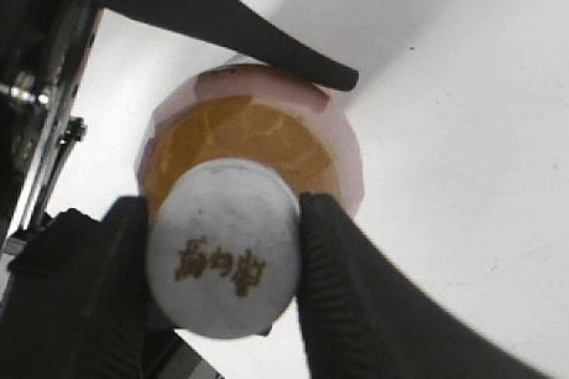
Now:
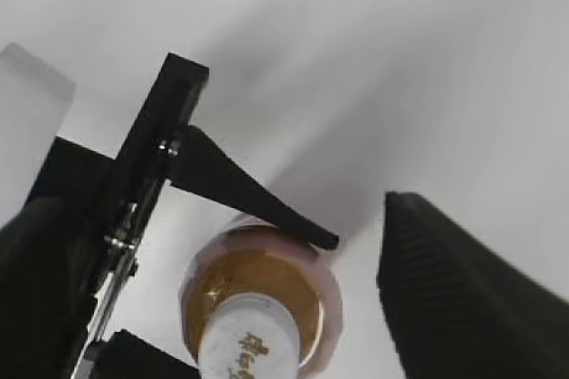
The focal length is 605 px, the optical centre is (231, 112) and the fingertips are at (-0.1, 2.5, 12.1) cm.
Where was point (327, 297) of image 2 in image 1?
[342, 155]
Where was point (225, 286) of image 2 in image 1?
[194, 149]
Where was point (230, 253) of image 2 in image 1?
[200, 104]
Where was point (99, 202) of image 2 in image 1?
out of view
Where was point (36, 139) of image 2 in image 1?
out of view
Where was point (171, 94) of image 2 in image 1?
out of view
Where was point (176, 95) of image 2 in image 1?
out of view
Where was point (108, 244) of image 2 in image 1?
[6, 96]
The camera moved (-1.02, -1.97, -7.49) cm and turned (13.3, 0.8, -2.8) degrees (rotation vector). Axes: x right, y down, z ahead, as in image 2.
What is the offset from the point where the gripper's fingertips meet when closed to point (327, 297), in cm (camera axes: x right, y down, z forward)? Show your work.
In image 1: (342, 155)
Lens distortion: small
Corrected for the turn = (342, 155) rotated by (-13.3, -0.8, 2.8) degrees = (332, 306)
Shift in y = 306 - 297 = 9 px, too small to triangulate
Estimated depth: about 22.7 cm
Right of the camera = (x - centre x) * depth / focal length = (327 - 231) * 22.7 / 605 = 3.6 cm
Down from the camera = (y - centre y) * depth / focal length = (297 - 112) * 22.7 / 605 = 6.9 cm
Offset = (right, down, depth) - fingertips = (3.6, 6.9, 22.7) - (-0.1, 2.5, 12.1) = (3.7, 4.4, 10.6) cm
Would the fingertips close on that exact spot? no
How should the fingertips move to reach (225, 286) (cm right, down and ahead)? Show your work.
In image 1: (194, 149)
Lens distortion: small
Corrected for the turn = (194, 149) rotated by (-13.3, -0.8, 2.8) degrees = (178, 293)
Shift in x = 178 - 225 = -47 px
Pixels from centre = 178 - 231 = -53 px
Depth = (focal length * move right - pixels from centre * move ahead) / shift = (605 * (-1.02) - (-53) * (-7.49)) / (-47) = (-617.1 - 396.97) / (-47) = -1014.07 / (-47) = 21.6 cm
Right of the camera = (x - centre x) * depth / focal length = (225 - 231) * 21.6 / 605 = -0.2 cm
Down from the camera = (y - centre y) * depth / focal length = (286 - 112) * 21.6 / 605 = 6.2 cm
Offset = (right, down, depth) - fingertips = (-0.2, 6.2, 21.6) - (-0.1, 2.5, 12.1) = (-0.1, 3.7, 9.5) cm
Would the fingertips close on that exact spot? no
